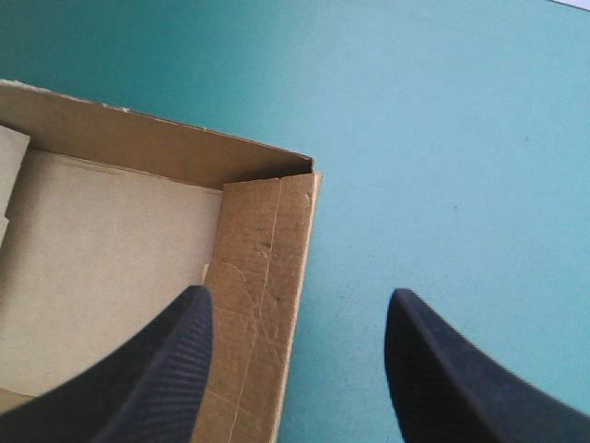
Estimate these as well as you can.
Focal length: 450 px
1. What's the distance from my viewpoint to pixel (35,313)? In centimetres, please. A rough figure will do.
Roughly 31 cm.
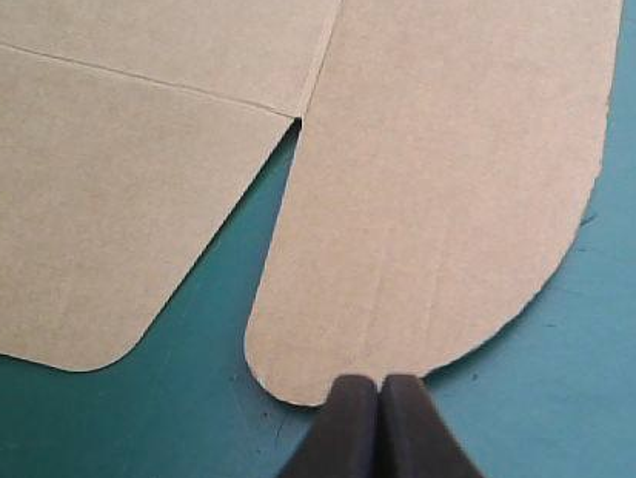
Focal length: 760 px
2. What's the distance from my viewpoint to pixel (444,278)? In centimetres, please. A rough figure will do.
Roughly 23 cm.
